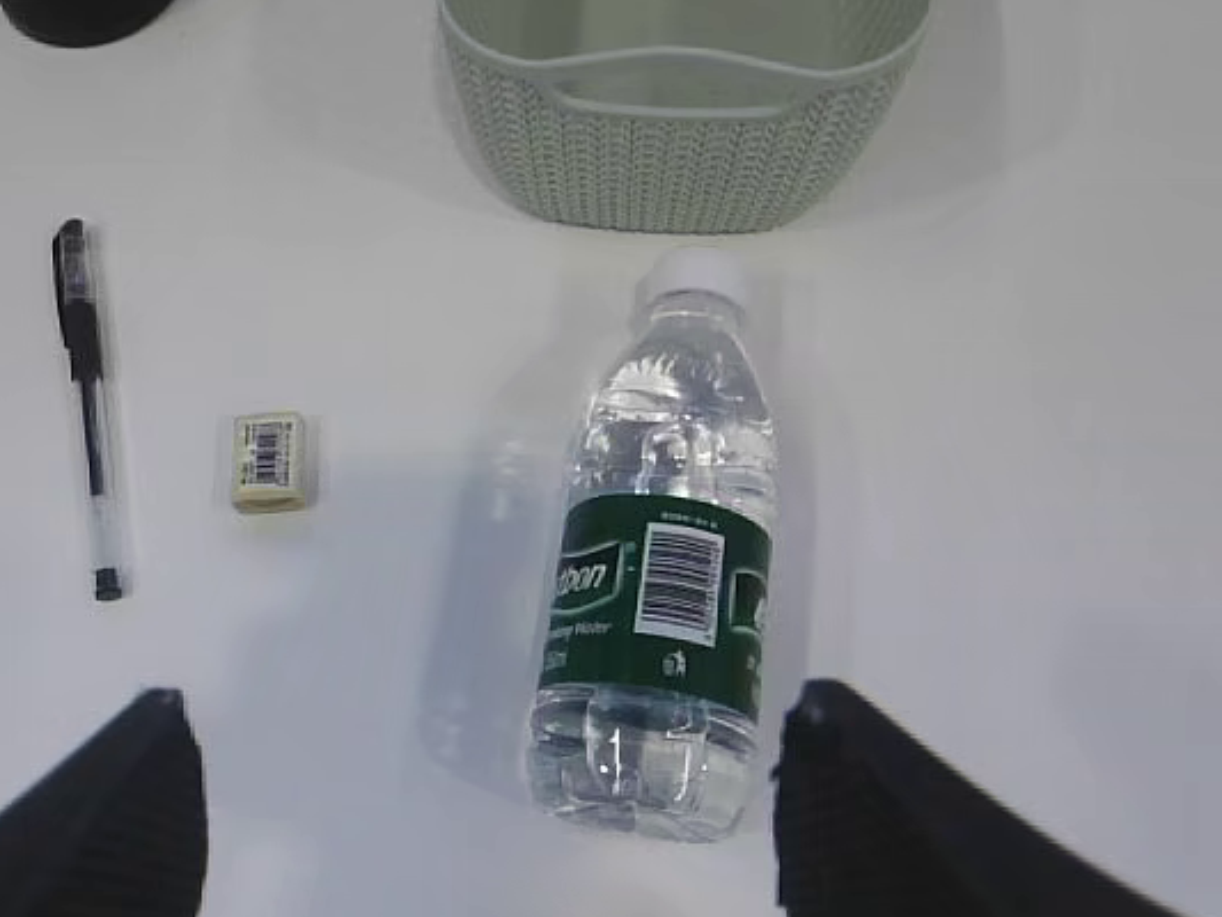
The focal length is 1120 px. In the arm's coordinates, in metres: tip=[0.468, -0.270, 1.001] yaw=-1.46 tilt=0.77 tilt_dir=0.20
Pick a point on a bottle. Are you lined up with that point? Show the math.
Bottle: at (643, 720)
Where the gripper would land if it went straight down: (532, 823)
Error right in the picture ≈ 0.029 m
Error up in the picture ≈ 0.021 m
Picture right, in the arm's axes = (cos(yaw), sin(yaw)) = (cos(-1.46), sin(-1.46)) = (0.111, -0.994)
Picture up, in the arm's axes = (-sin(yaw), cos(yaw)) = (0.994, 0.111)
Move = error right × picture right + error up × picture up = 0.029 × (0.111, -0.994) + 0.021 × (0.994, 0.111) = (0.024, -0.026) m
Goal = tip + move = (0.468, -0.270) + (0.024, -0.026) = (0.492, -0.296) m
Length of the move = √(0.024² + (-0.026)²) = 0.035 m
Lined up (within 0.02 m)? 0.035 ≥ 0.02, so no
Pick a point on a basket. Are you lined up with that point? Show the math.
Basket: at (633, 102)
Where the gripper would land if it went straight down: (532, 823)
Error right in the picture ≈ 0.036 m
Error up in the picture ≈ 0.200 m
Picture right, in the arm's axes = (cos(yaw), sin(yaw)) = (cos(-1.46), sin(-1.46)) = (0.111, -0.994)
Picture up, in the arm's axes = (-sin(yaw), cos(yaw)) = (0.994, 0.111)
Move = error right × picture right + error up × picture up = 0.036 × (0.111, -0.994) + 0.200 × (0.994, 0.111) = (0.203, -0.014) m
Goal = tip + move = (0.468, -0.270) + (0.203, -0.014) = (0.671, -0.284) m
Length of the move = √(0.203² + (-0.014)²) = 0.203 m
Lined up (within 0.02 m)? 0.203 ≥ 0.02, so no
